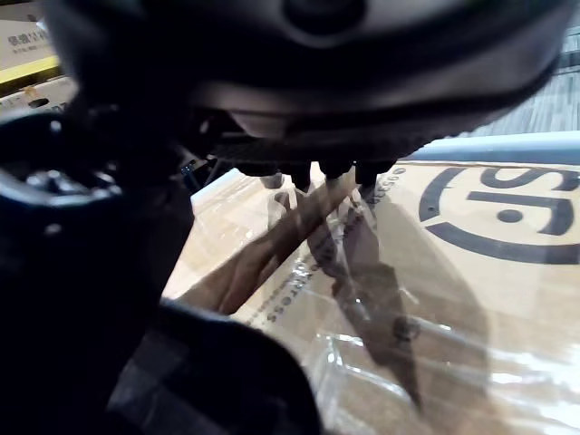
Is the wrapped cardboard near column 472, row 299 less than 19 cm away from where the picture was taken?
yes

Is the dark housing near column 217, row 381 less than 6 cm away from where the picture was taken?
no

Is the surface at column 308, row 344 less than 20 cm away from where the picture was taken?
yes

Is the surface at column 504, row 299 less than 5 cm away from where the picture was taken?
no

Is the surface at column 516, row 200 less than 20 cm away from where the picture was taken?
yes

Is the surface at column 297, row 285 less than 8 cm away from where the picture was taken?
no

